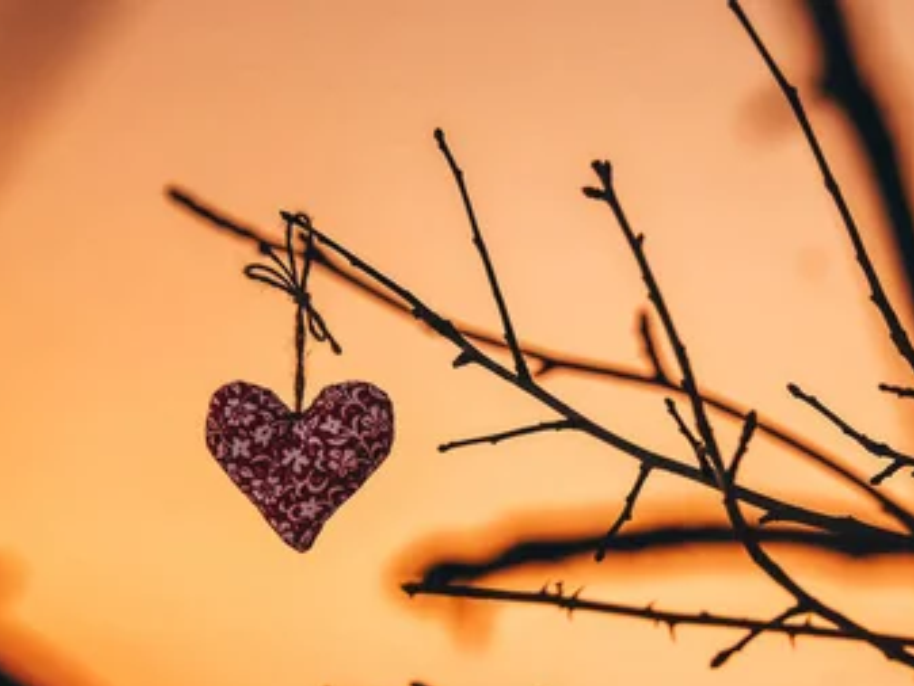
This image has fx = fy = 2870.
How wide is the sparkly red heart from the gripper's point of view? 0.07 m, roughly.
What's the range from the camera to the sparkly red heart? The camera is 1.23 m from the sparkly red heart.
